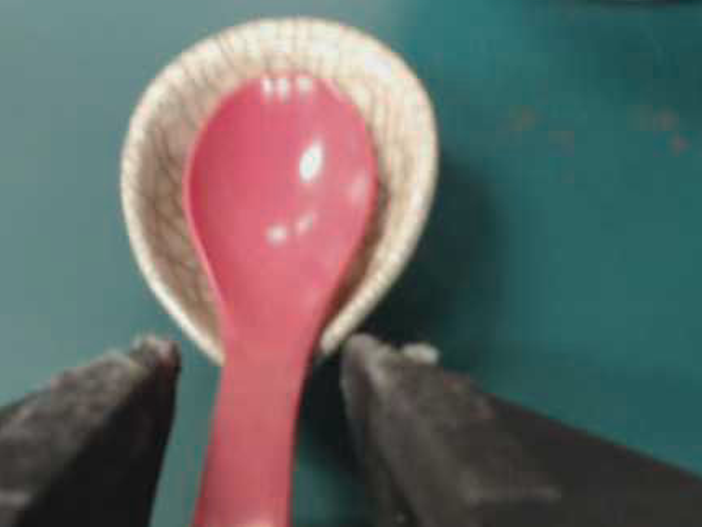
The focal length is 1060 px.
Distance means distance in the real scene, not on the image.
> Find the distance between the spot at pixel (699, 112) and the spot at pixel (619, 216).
A straight line from the spot at pixel (699, 112) to the spot at pixel (619, 216) would be 1.5 in long.
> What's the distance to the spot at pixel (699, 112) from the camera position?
Looking through the camera, the spot at pixel (699, 112) is about 10.1 in away.
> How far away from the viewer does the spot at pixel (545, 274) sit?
The range from the camera to the spot at pixel (545, 274) is 9.0 in.
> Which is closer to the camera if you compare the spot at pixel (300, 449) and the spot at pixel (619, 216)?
Depth-wise, of the spot at pixel (300, 449) and the spot at pixel (619, 216), the nearer is the spot at pixel (300, 449).
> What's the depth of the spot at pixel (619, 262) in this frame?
As far as I can tell, the spot at pixel (619, 262) is 9.0 in from the camera.
